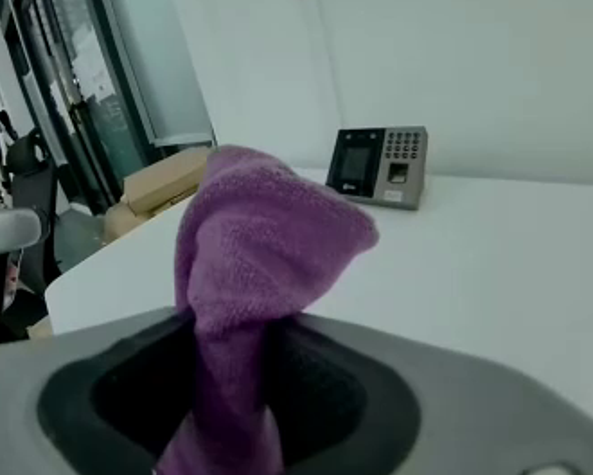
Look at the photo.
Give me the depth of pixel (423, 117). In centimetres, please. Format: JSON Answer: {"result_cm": 51}
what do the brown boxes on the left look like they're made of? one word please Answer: cardboard
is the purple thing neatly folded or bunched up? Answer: it's bunched up in the gripper.
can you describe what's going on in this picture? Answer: a gripper is holding a bunched-up purple cloth over a white table. a small device with a screen and keypad sits near the back of the table. off to the left there are some brown boxes, a dark office chair and glass panels.
